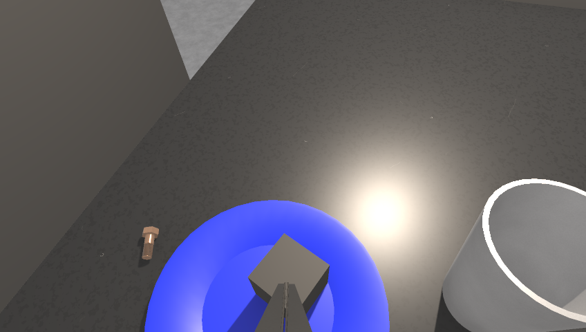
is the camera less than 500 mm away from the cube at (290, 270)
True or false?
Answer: True
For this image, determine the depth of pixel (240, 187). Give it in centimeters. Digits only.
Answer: 32.5
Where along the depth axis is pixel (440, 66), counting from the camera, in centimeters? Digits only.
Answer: 42.1
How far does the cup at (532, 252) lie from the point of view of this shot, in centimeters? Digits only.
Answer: 22.6
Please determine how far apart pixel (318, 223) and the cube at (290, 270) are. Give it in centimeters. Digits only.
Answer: 6.4
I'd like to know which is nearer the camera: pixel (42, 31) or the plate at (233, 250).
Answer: plate at (233, 250)
